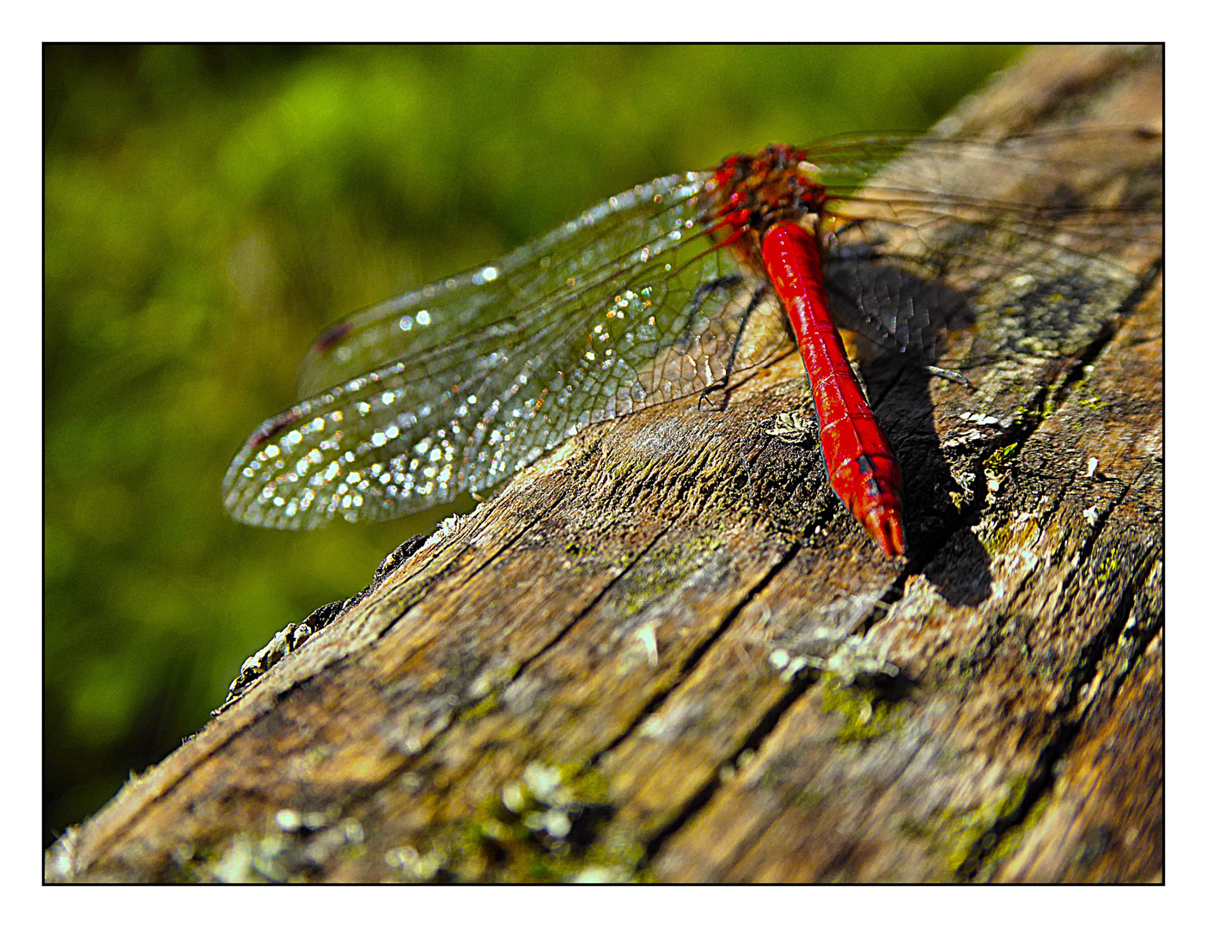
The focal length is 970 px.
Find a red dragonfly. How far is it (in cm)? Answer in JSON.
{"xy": [687, 318], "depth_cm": 4.7}
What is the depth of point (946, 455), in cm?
3.7
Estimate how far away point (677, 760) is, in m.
0.028
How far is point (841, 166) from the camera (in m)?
0.053
